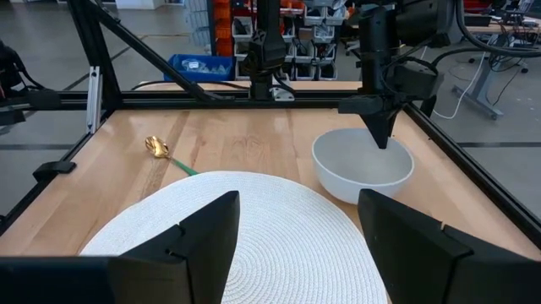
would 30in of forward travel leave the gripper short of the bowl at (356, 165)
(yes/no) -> no
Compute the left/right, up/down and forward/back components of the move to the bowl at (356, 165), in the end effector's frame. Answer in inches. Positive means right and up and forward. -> +5.2, -5.0, +13.0
